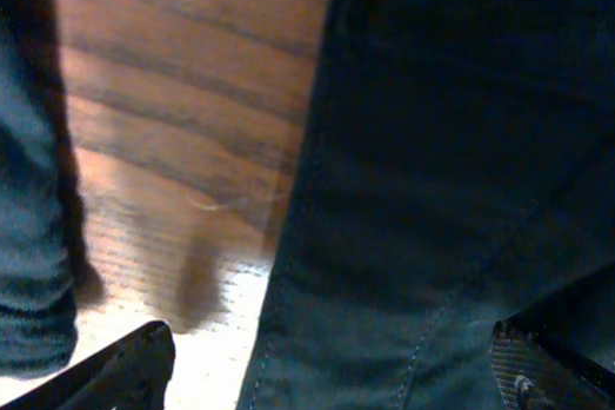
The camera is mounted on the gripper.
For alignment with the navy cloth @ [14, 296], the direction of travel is left.
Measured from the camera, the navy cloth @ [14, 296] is 7.9 cm away.
